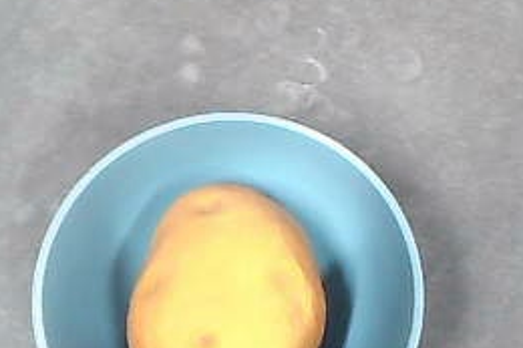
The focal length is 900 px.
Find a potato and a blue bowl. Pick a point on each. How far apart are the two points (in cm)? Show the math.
Potato: at (226, 312), depth ≈ 27.5 cm
Blue bowl: at (105, 218), depth ≈ 31.2 cm
Difference in the image plane ≈ 5.0 cm
Depth difference = 31.2 - 27.5 = 3.7 cm
Distance = sqrt(difference in the image plane^2 + depth difference^2) = sqrt(5.0^2 + 3.7^2) = 6.2 cm
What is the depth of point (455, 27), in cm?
36.8
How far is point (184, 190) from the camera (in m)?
0.325
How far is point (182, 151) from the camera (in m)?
0.312
